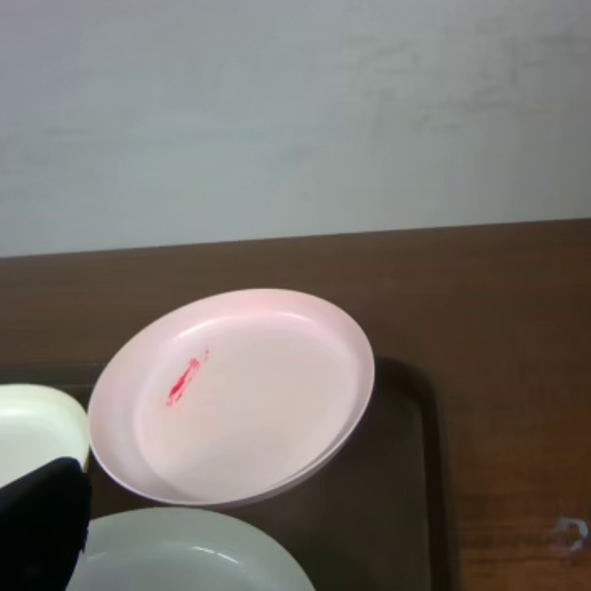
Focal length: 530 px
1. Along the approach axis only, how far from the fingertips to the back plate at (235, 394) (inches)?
Depth-wise, along the approach, the back plate at (235, 394) lies in front of the fingers by 9.3 inches.
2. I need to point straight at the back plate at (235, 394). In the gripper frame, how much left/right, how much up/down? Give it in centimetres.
Aligning the claw with the back plate at (235, 394) in the tool frame takes 7.3 centimetres to the left and 14.8 centimetres down.
